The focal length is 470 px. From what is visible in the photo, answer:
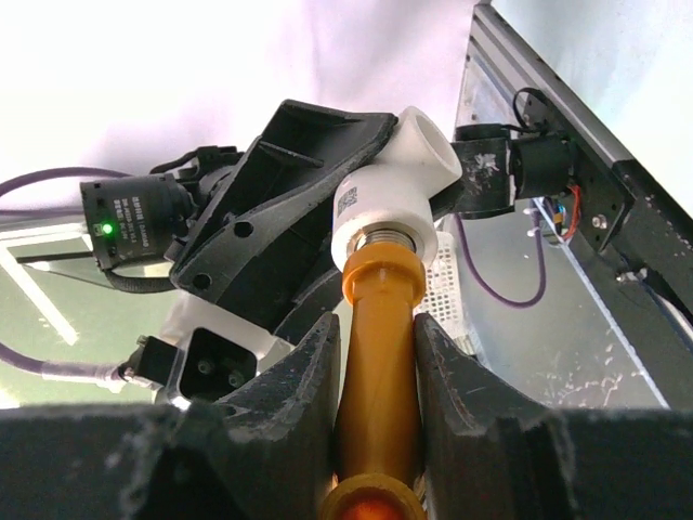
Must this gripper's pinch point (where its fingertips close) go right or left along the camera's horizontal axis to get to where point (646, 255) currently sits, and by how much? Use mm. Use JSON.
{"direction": "right", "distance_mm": 245}

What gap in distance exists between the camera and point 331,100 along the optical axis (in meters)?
0.726

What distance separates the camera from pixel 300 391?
84 millimetres

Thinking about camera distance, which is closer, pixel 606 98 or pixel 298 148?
pixel 298 148

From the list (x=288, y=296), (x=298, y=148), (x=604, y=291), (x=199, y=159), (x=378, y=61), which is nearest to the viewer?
(x=298, y=148)

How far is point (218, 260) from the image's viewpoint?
8.29 inches

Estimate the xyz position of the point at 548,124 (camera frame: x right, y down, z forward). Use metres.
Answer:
(0.217, -0.146, 0.485)

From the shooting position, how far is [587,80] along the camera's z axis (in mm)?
427

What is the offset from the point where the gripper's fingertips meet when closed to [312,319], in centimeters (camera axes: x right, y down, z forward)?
(-2.7, 1.2, 9.0)

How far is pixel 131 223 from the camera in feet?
0.907

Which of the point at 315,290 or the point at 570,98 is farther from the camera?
the point at 570,98

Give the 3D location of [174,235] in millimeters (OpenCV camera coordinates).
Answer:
(-102, -14, 286)

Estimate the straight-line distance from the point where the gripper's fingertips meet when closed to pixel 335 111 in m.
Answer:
0.095

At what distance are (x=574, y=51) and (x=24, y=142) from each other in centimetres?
73.4

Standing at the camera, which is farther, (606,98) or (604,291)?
(604,291)

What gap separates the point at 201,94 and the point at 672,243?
0.619 metres

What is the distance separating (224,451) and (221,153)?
34.0 cm

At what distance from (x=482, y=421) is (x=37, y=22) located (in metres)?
0.724

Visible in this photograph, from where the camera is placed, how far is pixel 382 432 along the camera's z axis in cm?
9.6

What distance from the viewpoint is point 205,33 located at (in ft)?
2.047

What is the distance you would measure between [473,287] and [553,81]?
40.3 cm

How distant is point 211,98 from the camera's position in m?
0.693

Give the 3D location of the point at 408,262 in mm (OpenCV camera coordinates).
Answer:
(18, 1, 135)

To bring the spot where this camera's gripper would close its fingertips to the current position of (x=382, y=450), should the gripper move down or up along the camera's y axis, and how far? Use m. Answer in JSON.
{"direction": "down", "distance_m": 0.020}

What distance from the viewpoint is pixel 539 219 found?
1.787 ft

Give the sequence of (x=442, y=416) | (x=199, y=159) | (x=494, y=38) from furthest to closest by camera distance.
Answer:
(x=494, y=38) → (x=199, y=159) → (x=442, y=416)
